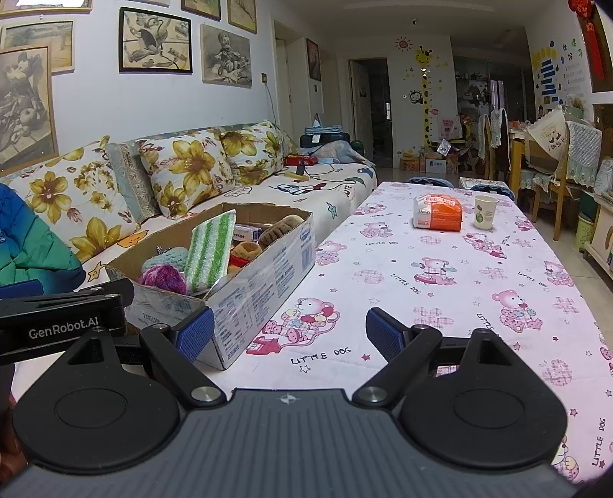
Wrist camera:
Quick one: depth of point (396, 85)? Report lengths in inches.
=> It's about 134.0 inches away.
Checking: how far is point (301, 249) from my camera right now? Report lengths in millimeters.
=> Depth: 445 millimeters.
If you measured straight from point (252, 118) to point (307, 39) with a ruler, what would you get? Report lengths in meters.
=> Estimated: 1.559 meters.
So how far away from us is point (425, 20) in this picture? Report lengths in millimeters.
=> Approximately 2391 millimeters.
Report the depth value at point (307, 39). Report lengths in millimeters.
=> About 2607 millimeters.
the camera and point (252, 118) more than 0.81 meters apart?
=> Yes.
